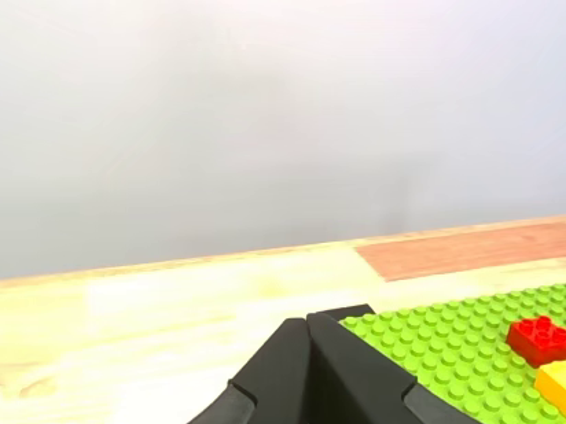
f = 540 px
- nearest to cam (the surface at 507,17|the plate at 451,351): The plate at 451,351
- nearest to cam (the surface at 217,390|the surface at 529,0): The surface at 217,390
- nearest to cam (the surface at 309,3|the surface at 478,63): The surface at 309,3
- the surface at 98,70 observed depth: 36 inches
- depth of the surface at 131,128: 38 inches
